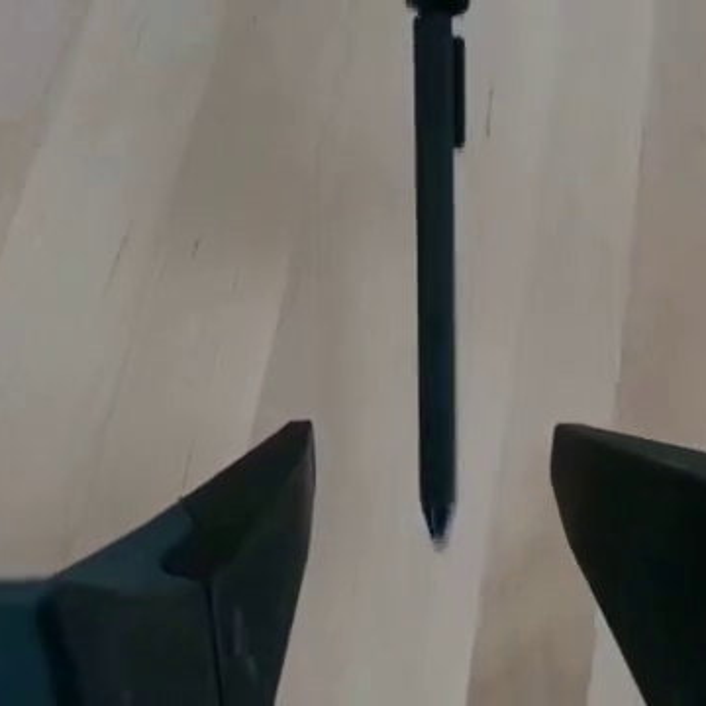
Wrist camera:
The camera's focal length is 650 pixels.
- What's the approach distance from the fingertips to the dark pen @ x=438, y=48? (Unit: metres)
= 0.087
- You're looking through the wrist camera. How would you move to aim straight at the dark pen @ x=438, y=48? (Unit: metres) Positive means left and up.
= -0.007, 0.070
